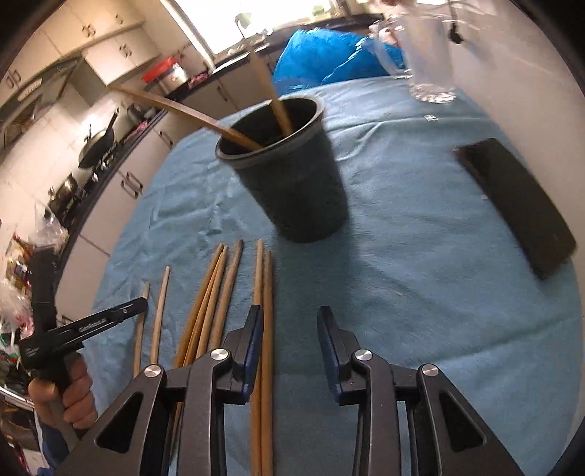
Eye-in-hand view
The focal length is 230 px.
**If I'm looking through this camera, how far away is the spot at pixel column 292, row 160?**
roughly 12.5 cm

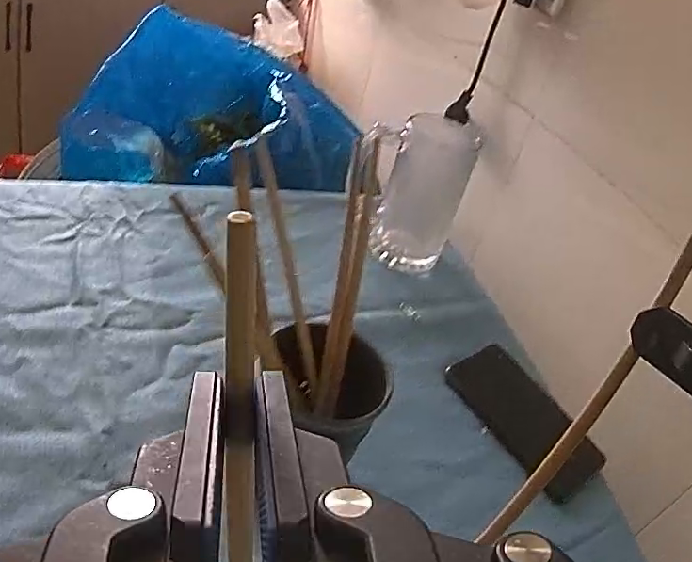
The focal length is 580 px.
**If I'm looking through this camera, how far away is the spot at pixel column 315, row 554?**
roughly 7.6 cm

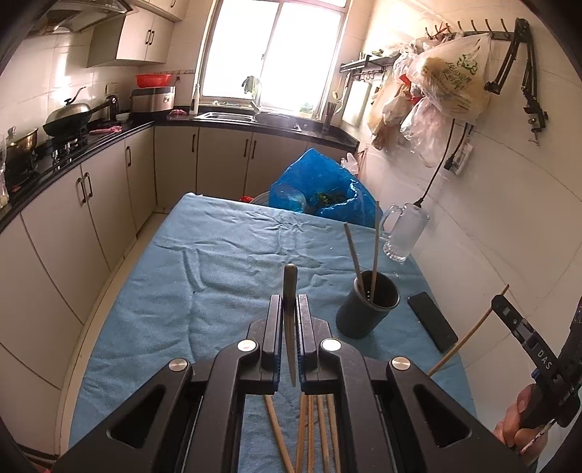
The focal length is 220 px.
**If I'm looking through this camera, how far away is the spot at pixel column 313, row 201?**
roughly 90.8 cm

